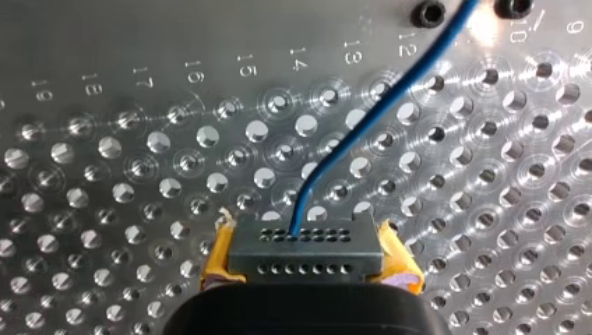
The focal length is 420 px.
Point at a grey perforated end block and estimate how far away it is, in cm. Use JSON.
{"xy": [334, 254], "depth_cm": 10.7}
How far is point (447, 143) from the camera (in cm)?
16.8
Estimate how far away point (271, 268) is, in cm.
11.0
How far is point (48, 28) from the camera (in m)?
0.155
